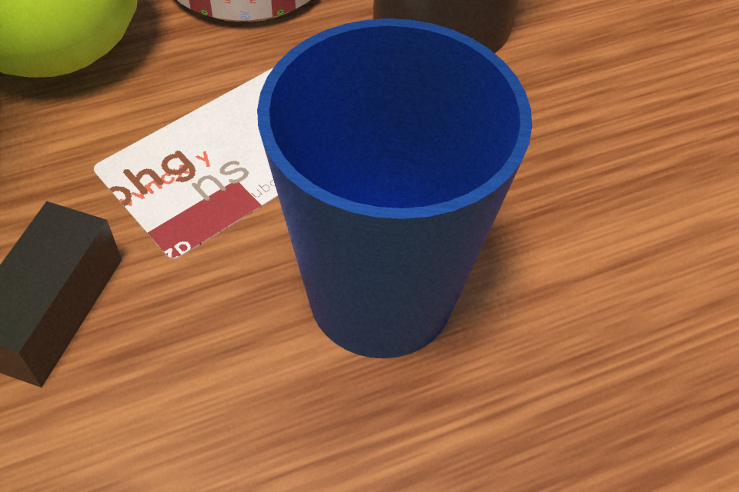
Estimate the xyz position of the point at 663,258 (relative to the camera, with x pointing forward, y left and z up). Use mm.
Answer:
(296, -102, -4)

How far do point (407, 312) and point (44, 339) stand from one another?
109mm

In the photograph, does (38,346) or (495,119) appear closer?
(495,119)

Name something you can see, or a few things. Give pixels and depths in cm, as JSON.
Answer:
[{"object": "block", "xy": [51, 288], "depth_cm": 25.5}, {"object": "card", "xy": [195, 172], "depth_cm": 31.2}]

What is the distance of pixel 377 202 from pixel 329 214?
83 millimetres

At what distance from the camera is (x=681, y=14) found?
372 millimetres

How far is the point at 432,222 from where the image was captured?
7.75 inches

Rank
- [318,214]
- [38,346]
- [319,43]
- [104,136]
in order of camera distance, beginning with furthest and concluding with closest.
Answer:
1. [104,136]
2. [38,346]
3. [319,43]
4. [318,214]

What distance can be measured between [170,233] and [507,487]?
141mm

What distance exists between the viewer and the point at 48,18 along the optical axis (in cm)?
29.4

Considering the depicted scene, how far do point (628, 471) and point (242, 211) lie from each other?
15.4cm

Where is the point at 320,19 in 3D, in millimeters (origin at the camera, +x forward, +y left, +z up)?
(364, 21, 97)

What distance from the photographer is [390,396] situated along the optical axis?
263 mm

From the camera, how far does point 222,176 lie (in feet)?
1.020

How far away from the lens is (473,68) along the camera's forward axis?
230 millimetres

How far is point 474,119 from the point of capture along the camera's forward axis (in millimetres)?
239

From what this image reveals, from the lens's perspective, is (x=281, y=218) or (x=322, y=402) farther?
(x=281, y=218)

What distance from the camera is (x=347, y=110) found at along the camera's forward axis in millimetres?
249
